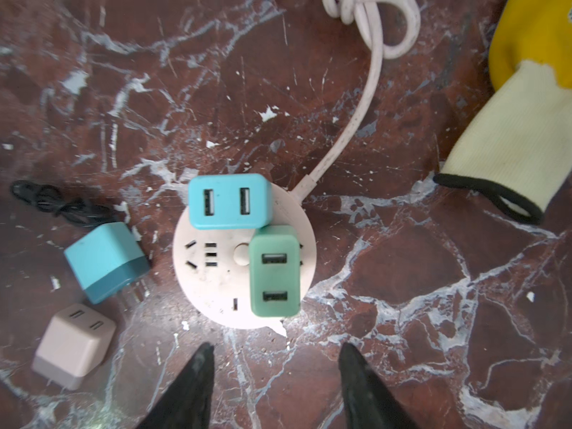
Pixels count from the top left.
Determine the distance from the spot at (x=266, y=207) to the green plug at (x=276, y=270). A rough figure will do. 0.03 m
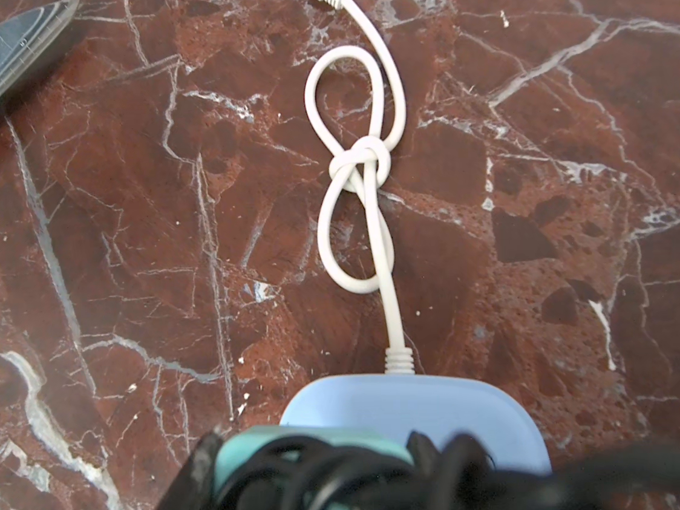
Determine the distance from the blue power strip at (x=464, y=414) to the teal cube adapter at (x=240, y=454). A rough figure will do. 0.08 m
